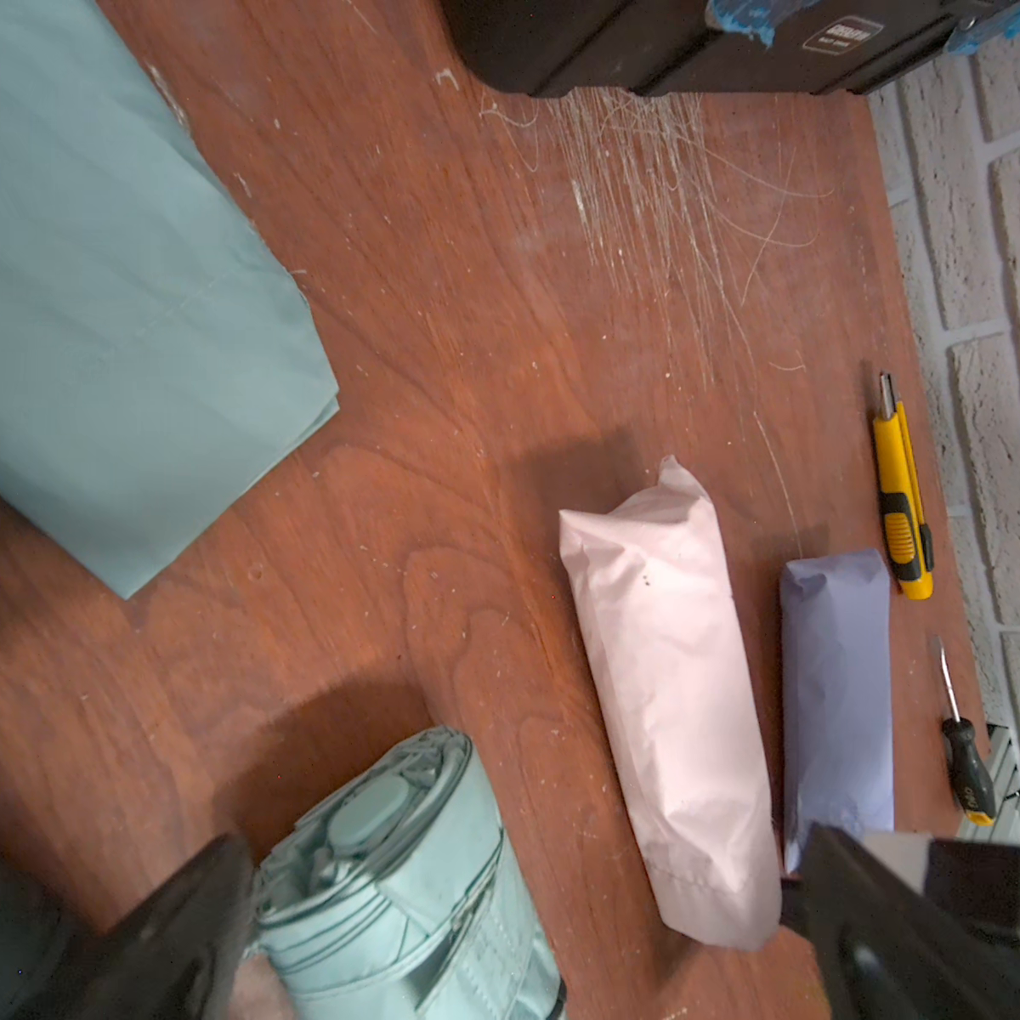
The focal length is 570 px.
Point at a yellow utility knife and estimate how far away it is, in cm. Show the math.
Position in the image: (893, 448)
Endpoints: (881, 374), (918, 598)
Size in the image = sqrt((918 - 881)^2 + (598 - 374)^2) = 227 px
Physical size ≈ 15.3 cm
Distance = focal length * physical size / size in the image = 570 * 15.3 / 227 = 38.4 cm
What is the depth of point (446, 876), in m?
0.151
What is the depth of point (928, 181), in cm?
45.2
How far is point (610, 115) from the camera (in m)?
0.257
